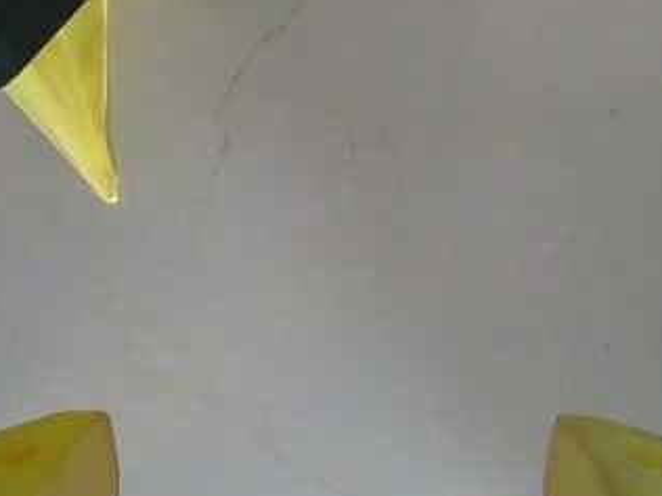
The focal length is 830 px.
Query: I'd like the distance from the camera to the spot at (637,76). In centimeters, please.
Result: 16.0 centimetres
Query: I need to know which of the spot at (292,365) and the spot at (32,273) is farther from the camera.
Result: The spot at (32,273)
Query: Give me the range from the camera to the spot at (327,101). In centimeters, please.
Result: 20.6 centimetres
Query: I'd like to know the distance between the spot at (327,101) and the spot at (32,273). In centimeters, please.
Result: 15.2 centimetres
